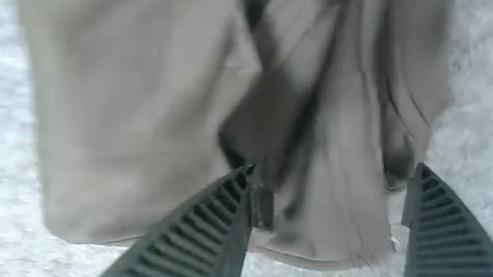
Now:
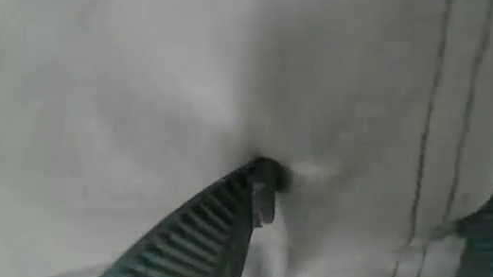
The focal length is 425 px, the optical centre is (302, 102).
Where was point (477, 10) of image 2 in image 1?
[436, 17]
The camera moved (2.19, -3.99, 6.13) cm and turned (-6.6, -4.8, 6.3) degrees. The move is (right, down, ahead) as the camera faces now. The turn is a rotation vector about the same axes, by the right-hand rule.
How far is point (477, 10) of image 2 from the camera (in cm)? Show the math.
Match in image 1: (436, 17)
Lens distortion: small
With the camera's turn undone = (436, 17) rotated by (6.6, 4.8, -6.3) degrees = (468, -56)
Parallax in y = -56 - 10 = -66 px
Pixels from centre = -56 - 102 = -158 px
Depth = (focal length × move down - pixels from centre × move ahead) / parallax = (425 × (-3.99) - (-158) × 6.13) / (-66) = (-1695.75 - (-968.54)) / (-66) = -727.21 / (-66) = 11.0 cm
